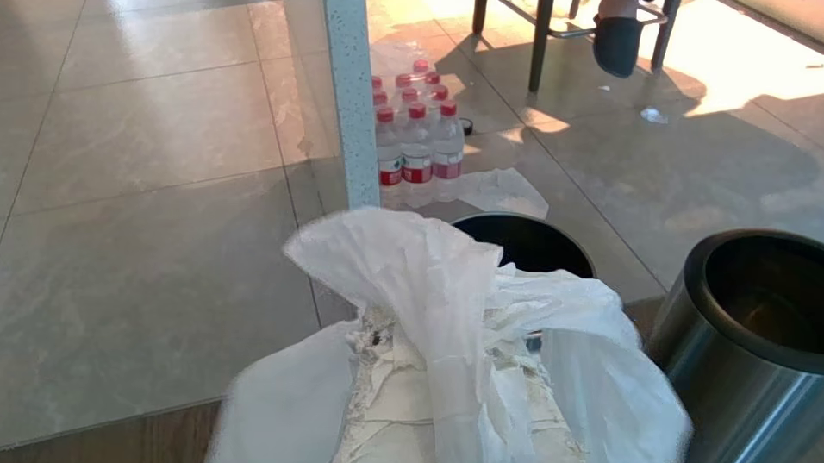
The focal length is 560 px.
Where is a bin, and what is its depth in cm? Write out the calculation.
Pixel: (783, 328)
Opposite edges: (670, 291), (818, 438)
Span in the image = sqrt((818 - 670)^2 + (438 - 291)^2) = 209 px
Actual span: about 25.4 cm
Depth = focal length * actual span / span in the image = 560 * 25.4 / 209 = 68.1 cm
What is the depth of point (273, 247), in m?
1.146
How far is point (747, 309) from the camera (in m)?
0.744
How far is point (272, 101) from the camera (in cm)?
158.1
